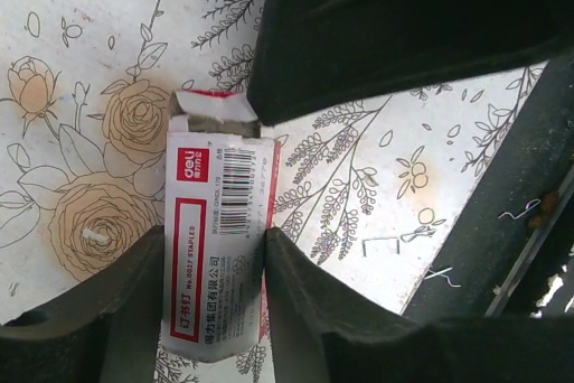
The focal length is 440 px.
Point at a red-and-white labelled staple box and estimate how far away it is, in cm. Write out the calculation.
Position in the image: (220, 175)
Endpoints: (207, 361), (224, 133)
Apparent size = √((224 - 207)² + (361 - 133)²) = 229 px
Actual size ≈ 6.9 cm
Distance = focal length · actual size / apparent size = 440 · 6.9 / 229 = 13.3 cm
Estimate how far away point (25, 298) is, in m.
0.15
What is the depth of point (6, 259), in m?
0.15
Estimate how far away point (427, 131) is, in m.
0.15
